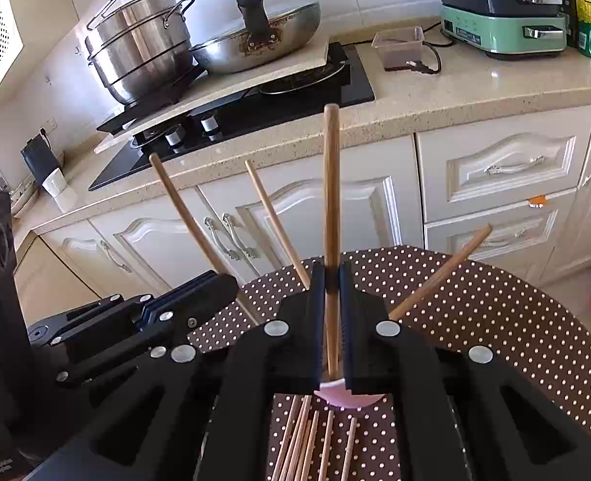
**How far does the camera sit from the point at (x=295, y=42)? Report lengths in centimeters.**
about 49.8cm

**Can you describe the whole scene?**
A black gripper is in the foreground, with several wooden sticks standing in a pink container and more lying on a dark, round table. Behind it is a kitchen with white cabinets and a pale countertop. A stainless steel pot and a pan sit near a black stove, and a green appliance stands to the right.

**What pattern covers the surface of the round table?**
Dots

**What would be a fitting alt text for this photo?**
A black robotic gripper reaches toward wooden sticks above a round table in a kitchen.

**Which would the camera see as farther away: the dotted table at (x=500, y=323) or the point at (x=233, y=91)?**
the point at (x=233, y=91)

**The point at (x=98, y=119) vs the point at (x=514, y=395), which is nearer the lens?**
the point at (x=514, y=395)

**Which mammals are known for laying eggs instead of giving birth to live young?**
Monotremes, which are the platypus and the echidnas, lay eggs.

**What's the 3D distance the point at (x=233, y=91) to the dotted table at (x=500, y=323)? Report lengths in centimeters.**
about 55.9cm

